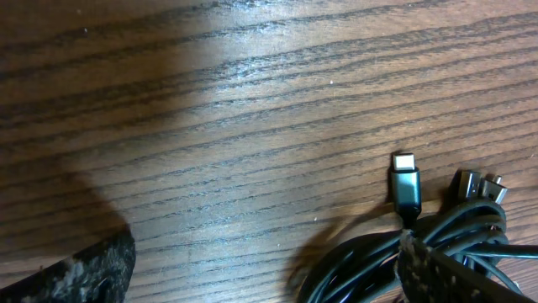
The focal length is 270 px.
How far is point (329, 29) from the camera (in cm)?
9.0
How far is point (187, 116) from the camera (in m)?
0.09
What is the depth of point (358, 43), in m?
0.10
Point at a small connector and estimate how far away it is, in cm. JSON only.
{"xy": [404, 173], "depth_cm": 11.9}
